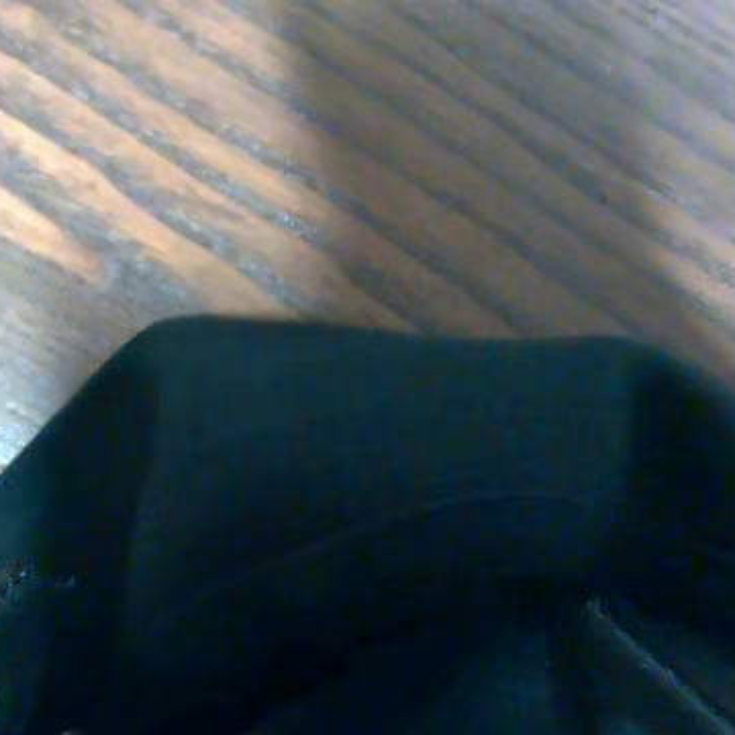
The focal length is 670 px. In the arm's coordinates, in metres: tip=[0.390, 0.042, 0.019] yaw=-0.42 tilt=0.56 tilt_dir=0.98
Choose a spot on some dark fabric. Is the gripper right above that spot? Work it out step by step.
Dark fabric: at (321, 503)
Spot straight below the gripper: (272, 576)
Offset right in the picture ~ 0.009 m
Offset up in the picture ~ 0.013 m
Picture right, in the arm's axes = (cos(yaw), sin(yaw)) = (cos(-0.42), sin(-0.42)) = (0.913, -0.408)
Picture up, in the arm's axes = (-sin(yaw), cos(yaw)) = (0.408, 0.913)
Move = offset right * picture right + offset up * picture up = 0.009 * (0.913, -0.408) + 0.013 * (0.408, 0.913) = (0.014, 0.008) m
Target = tip + move = (0.390, 0.042) + (0.014, 0.008) = (0.404, 0.050) m
Length of the move = sqrt(0.014**2 + 0.008**2) = 0.016 m
Lined up (within 0.02 m)? 0.016 < 0.02, so yes
